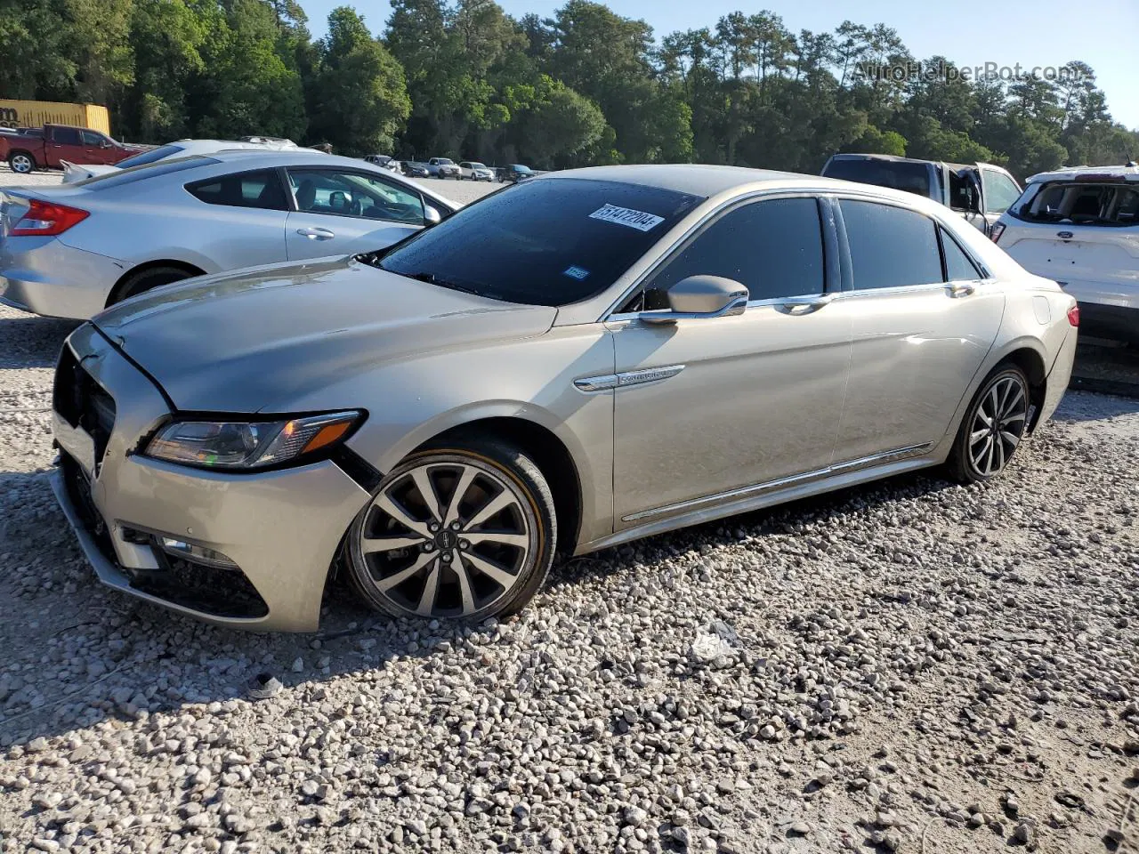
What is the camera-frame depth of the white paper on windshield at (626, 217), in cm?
405.1
